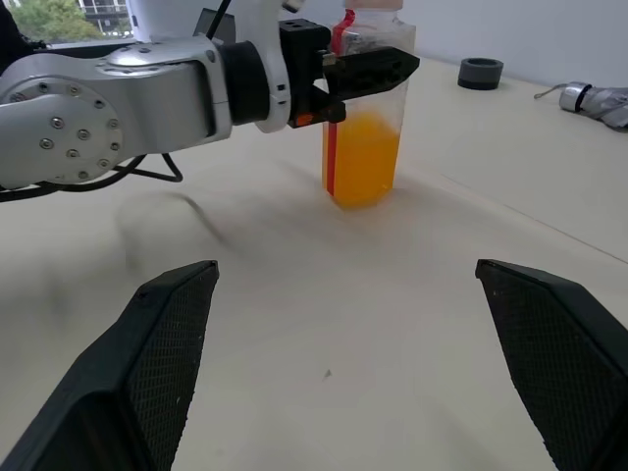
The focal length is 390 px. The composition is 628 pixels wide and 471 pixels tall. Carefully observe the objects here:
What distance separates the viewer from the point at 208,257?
0.29 metres

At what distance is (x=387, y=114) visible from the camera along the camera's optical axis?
295 mm

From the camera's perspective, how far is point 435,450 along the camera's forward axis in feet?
0.55

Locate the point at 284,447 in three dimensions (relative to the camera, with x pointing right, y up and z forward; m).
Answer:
(-0.011, -0.096, 0.175)

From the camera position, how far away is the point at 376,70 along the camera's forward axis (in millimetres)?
261

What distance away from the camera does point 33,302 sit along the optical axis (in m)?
0.26

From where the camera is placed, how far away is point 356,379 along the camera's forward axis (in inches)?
8.00

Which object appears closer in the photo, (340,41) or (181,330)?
(181,330)

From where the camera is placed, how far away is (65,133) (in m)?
0.20

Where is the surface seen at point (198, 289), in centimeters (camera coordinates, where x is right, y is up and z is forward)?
(-2.5, -1.2, 8.9)

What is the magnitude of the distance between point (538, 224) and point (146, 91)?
299mm

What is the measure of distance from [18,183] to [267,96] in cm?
14.9

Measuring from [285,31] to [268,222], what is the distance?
0.474ft

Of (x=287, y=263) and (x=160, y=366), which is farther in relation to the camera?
(x=287, y=263)

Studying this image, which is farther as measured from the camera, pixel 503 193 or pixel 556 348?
pixel 503 193

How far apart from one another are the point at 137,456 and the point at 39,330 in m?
0.22

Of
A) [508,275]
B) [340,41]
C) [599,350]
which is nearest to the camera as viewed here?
[599,350]

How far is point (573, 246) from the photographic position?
285 mm

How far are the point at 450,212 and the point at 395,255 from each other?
80 millimetres

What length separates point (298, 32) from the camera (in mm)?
240

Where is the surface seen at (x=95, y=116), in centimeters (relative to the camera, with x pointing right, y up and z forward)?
(-11.5, 6.5, 20.8)

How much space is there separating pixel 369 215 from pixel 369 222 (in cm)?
1.0

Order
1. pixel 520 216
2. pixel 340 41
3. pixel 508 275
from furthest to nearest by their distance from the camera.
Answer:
pixel 520 216
pixel 340 41
pixel 508 275
